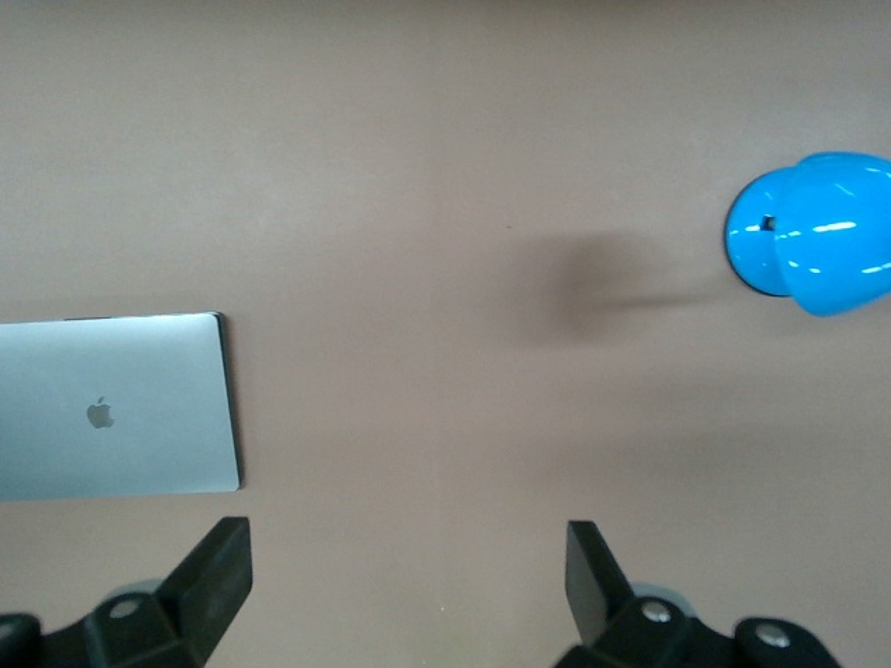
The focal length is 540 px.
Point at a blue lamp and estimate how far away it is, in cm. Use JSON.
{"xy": [809, 226], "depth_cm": 36.5}
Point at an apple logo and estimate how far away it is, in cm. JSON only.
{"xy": [98, 414], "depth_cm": 61.6}
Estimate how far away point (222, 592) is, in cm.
13.1
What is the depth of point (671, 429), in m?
0.626
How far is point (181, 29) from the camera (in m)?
0.571
